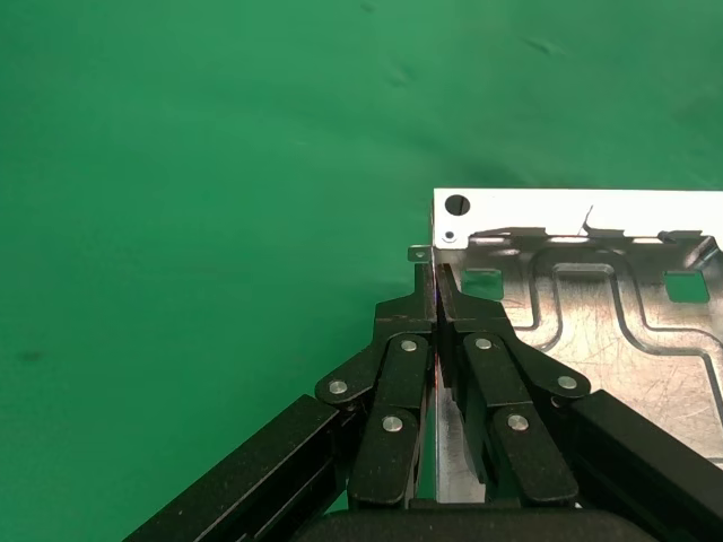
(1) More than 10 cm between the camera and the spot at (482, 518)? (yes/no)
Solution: No.
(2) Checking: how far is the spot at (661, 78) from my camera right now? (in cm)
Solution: 22.0 cm.
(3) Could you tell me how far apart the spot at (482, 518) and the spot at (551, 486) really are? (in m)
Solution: 0.016 m.
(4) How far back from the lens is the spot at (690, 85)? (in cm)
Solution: 22.0 cm.
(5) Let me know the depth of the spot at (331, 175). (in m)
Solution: 0.200 m.
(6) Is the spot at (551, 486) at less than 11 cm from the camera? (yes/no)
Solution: Yes.
